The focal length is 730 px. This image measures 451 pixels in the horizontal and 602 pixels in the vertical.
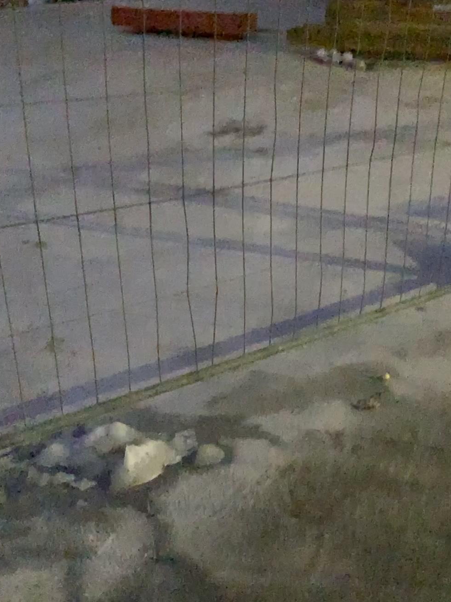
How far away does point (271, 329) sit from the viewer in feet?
9.38

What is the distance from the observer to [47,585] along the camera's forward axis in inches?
68.6

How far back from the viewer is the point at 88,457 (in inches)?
85.5

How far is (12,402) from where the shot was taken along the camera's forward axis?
239cm

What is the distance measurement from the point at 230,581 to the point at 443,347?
138 centimetres

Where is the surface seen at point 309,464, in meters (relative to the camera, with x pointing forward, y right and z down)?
(2.13, 0.25, 0.48)

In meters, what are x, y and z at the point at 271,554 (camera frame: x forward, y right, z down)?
(1.82, 0.11, 0.63)

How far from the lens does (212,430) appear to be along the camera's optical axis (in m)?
2.29

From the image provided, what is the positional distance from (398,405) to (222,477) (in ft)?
2.24

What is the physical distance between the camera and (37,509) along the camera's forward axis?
1.97m

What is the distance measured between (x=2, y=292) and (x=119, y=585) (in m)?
1.09

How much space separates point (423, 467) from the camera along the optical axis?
2117 mm

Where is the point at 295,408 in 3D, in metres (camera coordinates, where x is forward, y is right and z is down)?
(2.39, 0.23, 0.35)

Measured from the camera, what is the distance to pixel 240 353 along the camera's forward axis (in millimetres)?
2715

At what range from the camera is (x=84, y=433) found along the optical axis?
227 centimetres
